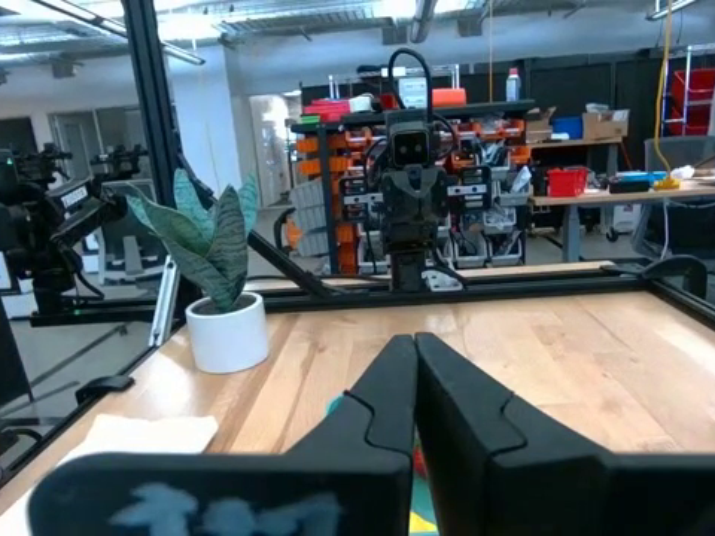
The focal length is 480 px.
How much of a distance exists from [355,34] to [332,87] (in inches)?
37.16

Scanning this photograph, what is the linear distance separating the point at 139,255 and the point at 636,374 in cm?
320.7

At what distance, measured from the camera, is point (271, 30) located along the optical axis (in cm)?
482.5

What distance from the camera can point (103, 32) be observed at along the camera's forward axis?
15.420 feet

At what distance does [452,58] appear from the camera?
4.67 m

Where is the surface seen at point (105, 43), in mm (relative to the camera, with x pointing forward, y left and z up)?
(4757, 2477, 2198)

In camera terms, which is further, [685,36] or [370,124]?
[685,36]

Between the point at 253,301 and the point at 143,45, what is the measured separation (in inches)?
15.76

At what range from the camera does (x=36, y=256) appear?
2.523 ft

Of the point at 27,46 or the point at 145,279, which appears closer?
the point at 145,279

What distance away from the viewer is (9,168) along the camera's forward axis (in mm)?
717

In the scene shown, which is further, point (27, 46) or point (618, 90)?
point (27, 46)

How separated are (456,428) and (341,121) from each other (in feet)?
8.66

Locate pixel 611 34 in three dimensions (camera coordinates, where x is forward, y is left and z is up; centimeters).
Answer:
(452.3, -240.5, 220.7)

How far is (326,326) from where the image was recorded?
69.9 cm

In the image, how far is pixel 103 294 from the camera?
860mm

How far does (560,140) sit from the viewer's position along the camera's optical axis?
11.697ft

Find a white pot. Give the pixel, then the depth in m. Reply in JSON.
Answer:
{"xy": [225, 331], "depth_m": 0.566}
